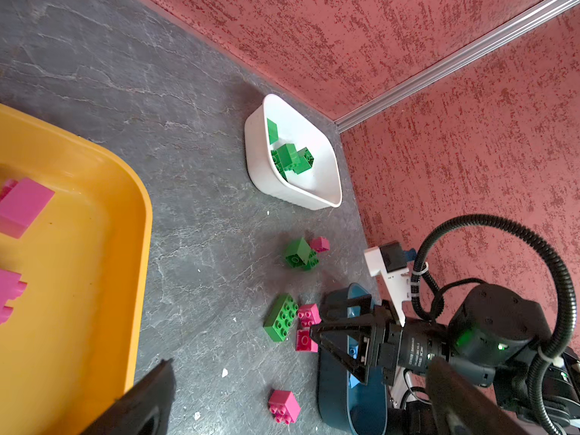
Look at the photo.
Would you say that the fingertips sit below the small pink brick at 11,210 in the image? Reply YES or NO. YES.
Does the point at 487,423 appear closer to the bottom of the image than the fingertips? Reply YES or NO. YES.
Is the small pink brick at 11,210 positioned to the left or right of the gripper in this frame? That's left.
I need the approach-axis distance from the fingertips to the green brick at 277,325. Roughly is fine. 22 centimetres ahead.
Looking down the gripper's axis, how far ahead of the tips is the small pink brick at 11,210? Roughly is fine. 10 centimetres more.
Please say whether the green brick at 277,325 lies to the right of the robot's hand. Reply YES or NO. NO
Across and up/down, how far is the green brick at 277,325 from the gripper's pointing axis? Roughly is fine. Go 3 centimetres to the left and 20 centimetres down.
